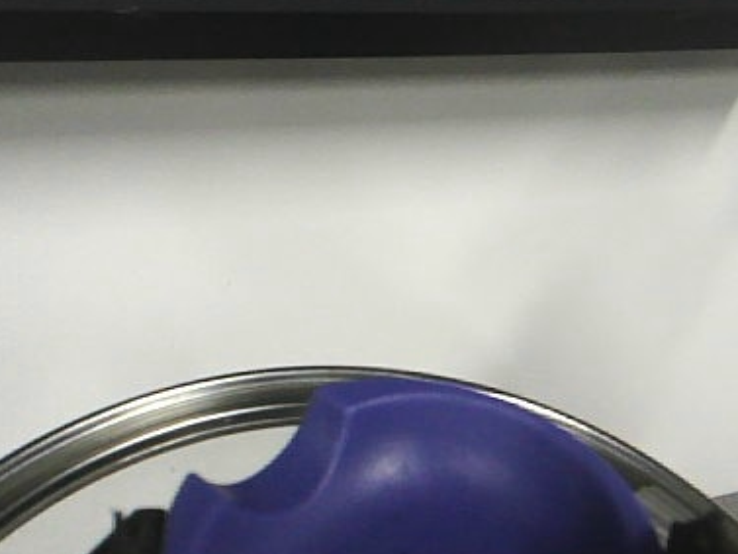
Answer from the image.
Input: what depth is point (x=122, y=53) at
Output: 30.5 cm
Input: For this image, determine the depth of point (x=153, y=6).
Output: 29.2 cm
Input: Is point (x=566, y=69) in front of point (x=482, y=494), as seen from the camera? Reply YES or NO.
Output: NO
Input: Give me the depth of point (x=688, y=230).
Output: 50.4 cm
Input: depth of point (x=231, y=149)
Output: 39.8 cm
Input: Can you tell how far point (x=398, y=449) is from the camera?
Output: 12.5 cm
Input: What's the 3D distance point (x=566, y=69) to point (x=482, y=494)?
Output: 34.6 cm
